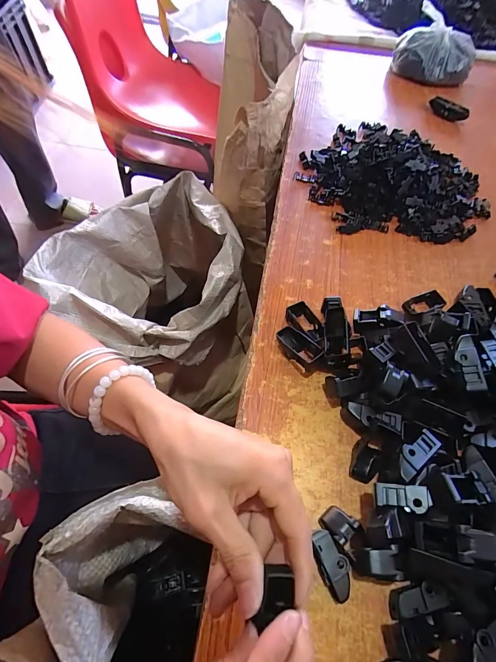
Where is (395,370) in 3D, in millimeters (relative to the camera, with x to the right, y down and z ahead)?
(127, 34, 276)

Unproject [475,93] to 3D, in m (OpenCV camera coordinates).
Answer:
(0.439, -0.454, 0.639)

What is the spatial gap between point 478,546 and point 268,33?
846 millimetres

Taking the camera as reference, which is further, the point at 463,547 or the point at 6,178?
the point at 6,178

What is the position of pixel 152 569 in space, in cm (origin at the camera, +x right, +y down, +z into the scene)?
(-11.6, 29.4, 40.1)

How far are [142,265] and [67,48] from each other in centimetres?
187.7

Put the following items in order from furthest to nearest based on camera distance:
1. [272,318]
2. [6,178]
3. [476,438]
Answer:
[6,178] > [272,318] > [476,438]

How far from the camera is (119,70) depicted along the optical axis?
0.922 m

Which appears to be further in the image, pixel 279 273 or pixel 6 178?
pixel 6 178

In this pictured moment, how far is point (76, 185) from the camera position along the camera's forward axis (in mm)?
1539

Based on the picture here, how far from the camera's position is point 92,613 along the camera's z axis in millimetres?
257

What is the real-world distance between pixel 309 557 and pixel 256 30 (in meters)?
0.874

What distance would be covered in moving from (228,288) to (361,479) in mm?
355

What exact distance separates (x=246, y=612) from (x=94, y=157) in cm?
168.1

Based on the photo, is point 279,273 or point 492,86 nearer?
point 279,273

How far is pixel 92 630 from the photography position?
249mm

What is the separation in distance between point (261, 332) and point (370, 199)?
0.796 feet

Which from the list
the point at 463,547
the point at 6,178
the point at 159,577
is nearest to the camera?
the point at 463,547

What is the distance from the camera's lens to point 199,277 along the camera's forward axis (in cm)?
80.6

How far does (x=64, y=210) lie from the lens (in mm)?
1194

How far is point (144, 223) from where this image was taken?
2.026 ft

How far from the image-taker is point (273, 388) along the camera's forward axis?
1.032 ft

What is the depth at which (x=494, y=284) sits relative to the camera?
391 millimetres
